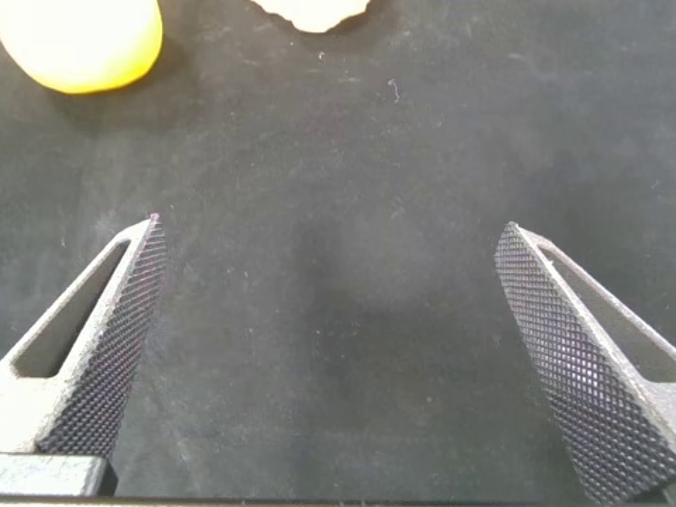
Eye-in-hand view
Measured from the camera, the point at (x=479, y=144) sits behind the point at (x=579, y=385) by 143 millimeters.
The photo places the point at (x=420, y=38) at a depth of 262 millimeters.
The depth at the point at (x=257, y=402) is 183 millimeters.
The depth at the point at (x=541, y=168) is 237 millimeters.
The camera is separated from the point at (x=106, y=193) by 209 millimeters.
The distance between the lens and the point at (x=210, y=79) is 239 millimeters.
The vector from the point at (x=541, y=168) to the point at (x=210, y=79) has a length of 176 millimeters.
